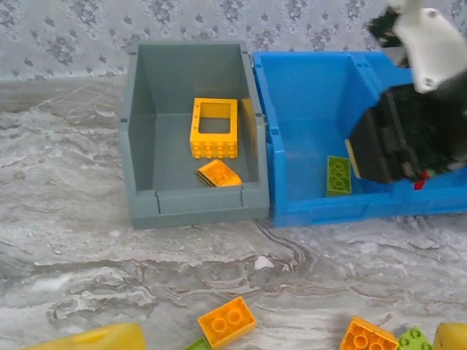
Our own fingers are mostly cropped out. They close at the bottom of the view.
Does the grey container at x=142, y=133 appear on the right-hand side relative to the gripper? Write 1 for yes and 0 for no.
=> 0
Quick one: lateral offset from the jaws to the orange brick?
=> Close to 3.5 inches left.
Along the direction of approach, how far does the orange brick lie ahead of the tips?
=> 14.0 inches forward.
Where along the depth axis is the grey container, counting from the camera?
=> That's 16.8 inches.
